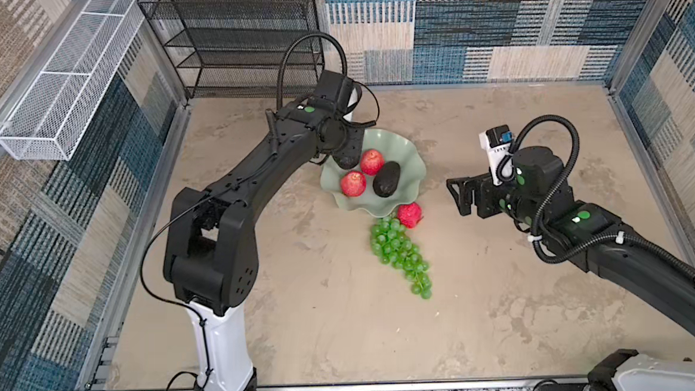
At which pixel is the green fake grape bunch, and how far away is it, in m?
(389, 240), 0.903 m
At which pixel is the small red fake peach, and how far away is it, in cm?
(410, 215), 93.7 cm
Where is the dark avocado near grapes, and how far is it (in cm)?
(385, 181), 98.9 cm
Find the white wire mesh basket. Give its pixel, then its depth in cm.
(48, 124), 71.2 cm
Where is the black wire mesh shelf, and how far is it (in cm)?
(228, 29), 112.6 cm
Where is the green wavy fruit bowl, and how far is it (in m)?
(394, 147), 1.047 m
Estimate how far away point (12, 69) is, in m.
0.705
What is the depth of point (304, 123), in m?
0.656
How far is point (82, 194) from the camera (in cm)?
86.0
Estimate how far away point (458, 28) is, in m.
1.139
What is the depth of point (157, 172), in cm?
113.2
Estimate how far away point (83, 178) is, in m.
0.863
